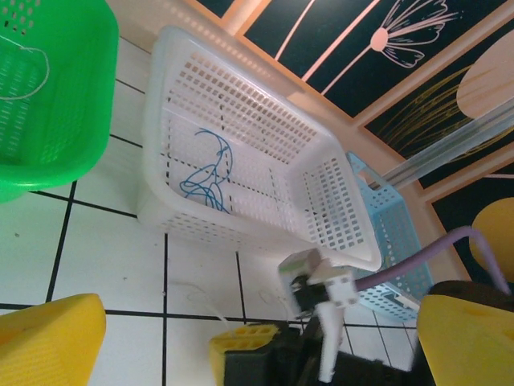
The fingertips would draw even with the green basket at 54,130 after a forward move of 214 millimetres.
To center on the green basket at 54,130, the arm must translate left.
